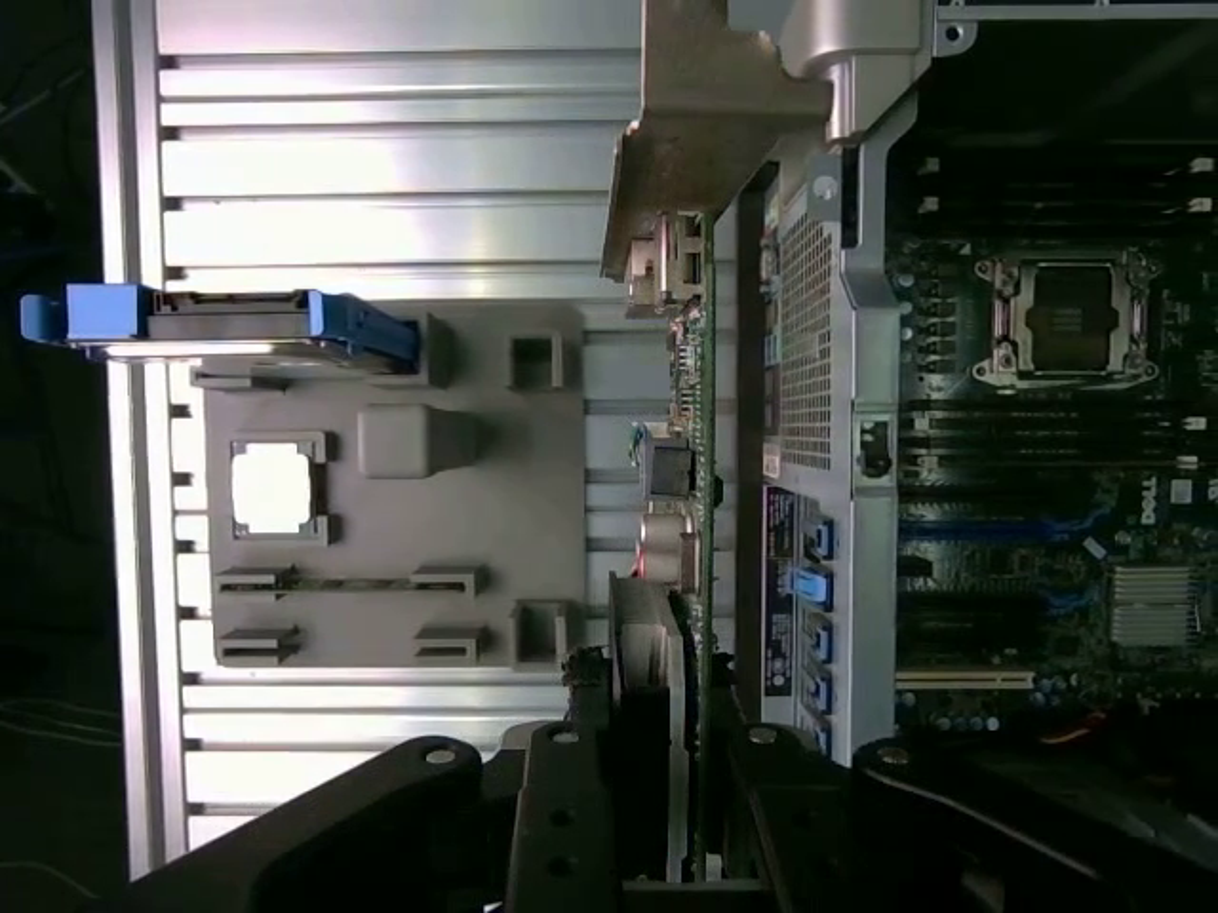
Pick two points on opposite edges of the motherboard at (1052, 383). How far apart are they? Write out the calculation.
Real size ≈ 30.4 cm
Edges: (1052, 155), (1052, 710)
Size in pixels = 710 − 155 = 555 px
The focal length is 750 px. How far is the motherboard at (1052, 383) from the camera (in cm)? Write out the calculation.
Distance = focal length × real size / size in pixels = 750 × 30.4 / 555 = 41.1 cm
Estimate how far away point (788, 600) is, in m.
0.420
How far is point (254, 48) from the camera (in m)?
0.425
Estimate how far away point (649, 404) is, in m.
0.431
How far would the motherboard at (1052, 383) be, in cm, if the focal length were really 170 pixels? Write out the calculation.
Distance = focal length × real size / size in pixels = 170 × 30.4 / 555 = 9.3 cm
